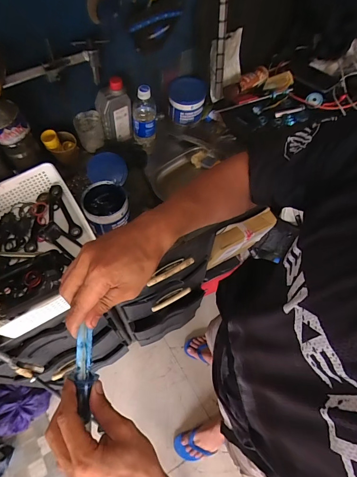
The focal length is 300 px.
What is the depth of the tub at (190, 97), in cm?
86.8
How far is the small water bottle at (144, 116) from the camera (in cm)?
79.1
